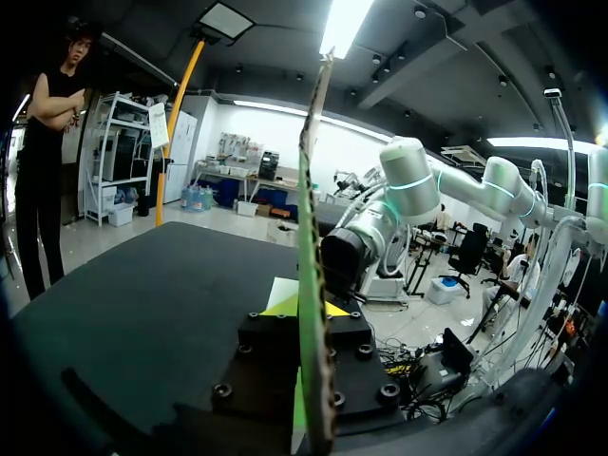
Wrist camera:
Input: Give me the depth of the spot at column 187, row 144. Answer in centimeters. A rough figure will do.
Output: It's roughly 368 cm from the lens.
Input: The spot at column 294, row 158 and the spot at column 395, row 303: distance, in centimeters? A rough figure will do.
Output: Just about 396 cm.
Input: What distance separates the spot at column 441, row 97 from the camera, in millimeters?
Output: The camera is 2639 mm from the spot at column 441, row 97.
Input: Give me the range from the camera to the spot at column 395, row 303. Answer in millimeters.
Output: Roughly 1863 mm.
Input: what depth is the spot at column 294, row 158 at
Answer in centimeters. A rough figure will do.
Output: The depth is 473 cm.
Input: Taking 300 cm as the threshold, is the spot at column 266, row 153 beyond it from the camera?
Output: yes
